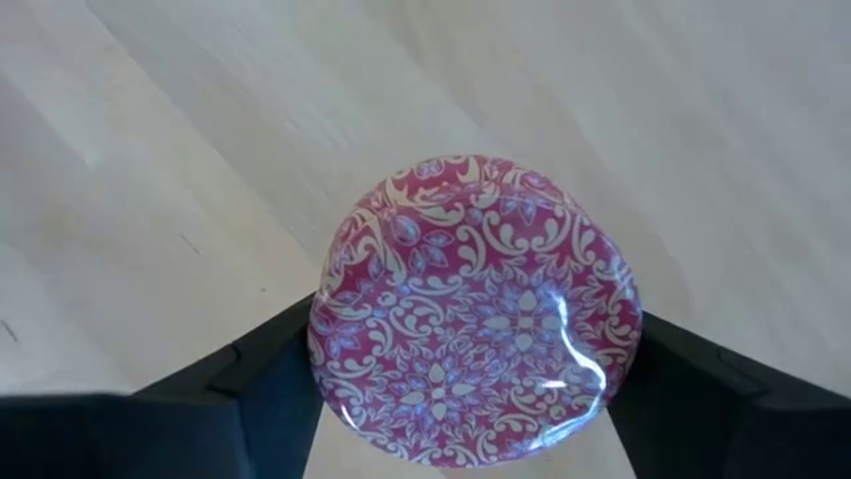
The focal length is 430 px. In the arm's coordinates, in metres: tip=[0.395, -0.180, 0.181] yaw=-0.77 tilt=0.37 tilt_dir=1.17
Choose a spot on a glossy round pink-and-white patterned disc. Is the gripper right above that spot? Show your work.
Glossy round pink-and-white patterned disc: at (475, 309)
Spot straight below the gripper: (465, 309)
Error right in the image ≈ 0.003 m
Error up in the image ≈ 0.006 m
Image right, in the arm's axes = (cos(yaw), sin(yaw)) = (cos(-0.77), sin(-0.77)) = (0.718, -0.696)
Image up, in the arm's axes = (-sin(yaw), cos(yaw)) = (0.696, 0.718)
Move = error right × image right + error up × image up = 0.003 × (0.718, -0.696) + 0.006 × (0.696, 0.718) = (0.006, 0.002) m
New position = tip + move = (0.395, -0.180) + (0.006, 0.002) = (0.401, -0.178) m
Length of the move = √(0.006² + 0.002²) = 0.006 m
Lined up (within 0.02 m)? 0.006 < 0.02, so yes
